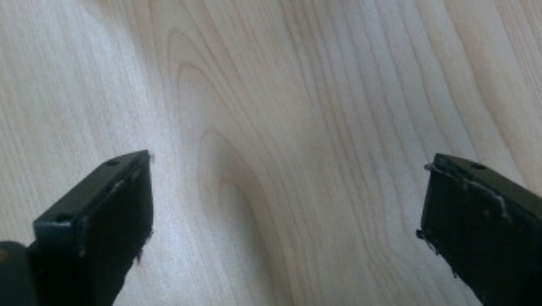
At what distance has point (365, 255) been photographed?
0.474 ft

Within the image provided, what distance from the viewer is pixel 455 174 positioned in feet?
0.288

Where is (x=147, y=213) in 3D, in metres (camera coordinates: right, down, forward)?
(-0.034, 0.017, 0.095)

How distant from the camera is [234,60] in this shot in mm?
145

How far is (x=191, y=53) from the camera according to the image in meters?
0.144

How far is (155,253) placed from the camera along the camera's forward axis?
141 mm

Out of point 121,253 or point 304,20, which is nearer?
point 121,253

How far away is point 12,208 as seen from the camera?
0.138 metres

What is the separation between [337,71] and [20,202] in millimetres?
142

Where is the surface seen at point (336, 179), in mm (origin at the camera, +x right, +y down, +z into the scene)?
(26, 11, 145)

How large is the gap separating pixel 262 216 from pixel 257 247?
0.013 meters

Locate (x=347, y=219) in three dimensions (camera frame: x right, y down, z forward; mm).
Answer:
(31, 27, 145)

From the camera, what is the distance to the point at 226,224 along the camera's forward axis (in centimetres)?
14.2

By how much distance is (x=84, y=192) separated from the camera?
0.072 m

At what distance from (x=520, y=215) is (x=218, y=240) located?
0.103 metres

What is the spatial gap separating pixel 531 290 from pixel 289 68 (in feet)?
0.350

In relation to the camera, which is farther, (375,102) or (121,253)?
(375,102)

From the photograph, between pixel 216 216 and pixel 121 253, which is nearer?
pixel 121 253

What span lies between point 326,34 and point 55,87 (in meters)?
0.115

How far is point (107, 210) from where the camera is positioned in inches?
2.84

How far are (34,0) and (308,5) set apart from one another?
0.378 feet
